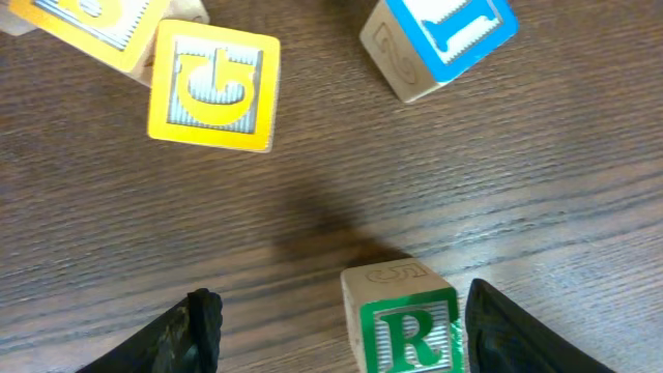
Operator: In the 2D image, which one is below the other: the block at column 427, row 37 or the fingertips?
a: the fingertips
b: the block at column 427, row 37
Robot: a
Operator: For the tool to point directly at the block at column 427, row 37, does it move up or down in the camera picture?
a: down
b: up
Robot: b
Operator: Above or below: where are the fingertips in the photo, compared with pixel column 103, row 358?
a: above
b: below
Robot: a
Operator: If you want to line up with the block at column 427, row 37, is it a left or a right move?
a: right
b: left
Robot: a
